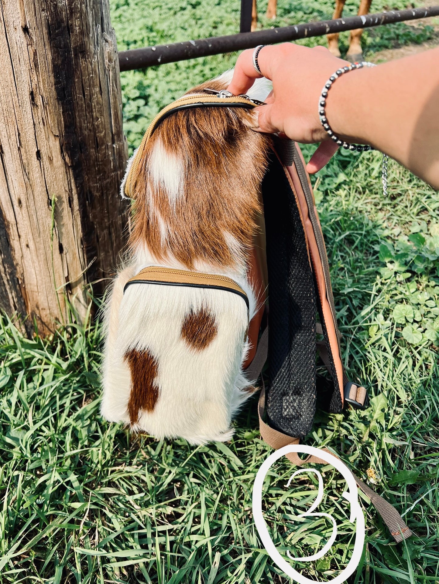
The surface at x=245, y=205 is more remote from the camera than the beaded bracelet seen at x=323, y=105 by 8.7 cm.
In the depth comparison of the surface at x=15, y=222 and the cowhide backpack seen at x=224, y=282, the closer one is the cowhide backpack seen at x=224, y=282.
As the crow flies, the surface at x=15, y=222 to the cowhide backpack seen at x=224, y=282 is 25.8 cm.
